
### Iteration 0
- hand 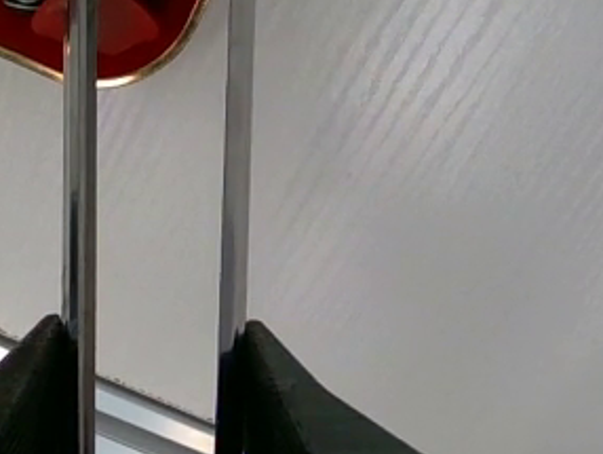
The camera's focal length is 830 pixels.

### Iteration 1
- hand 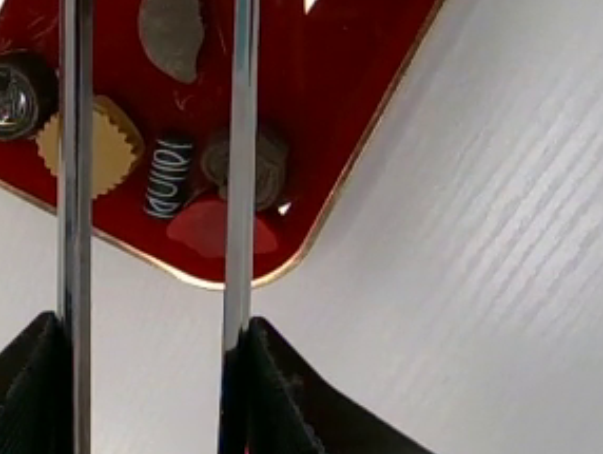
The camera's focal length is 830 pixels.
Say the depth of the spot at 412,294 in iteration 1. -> 10.5 inches
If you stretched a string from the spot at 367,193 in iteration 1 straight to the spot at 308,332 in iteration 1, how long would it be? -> 2.0 inches
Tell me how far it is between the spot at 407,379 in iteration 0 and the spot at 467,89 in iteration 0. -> 3.9 inches
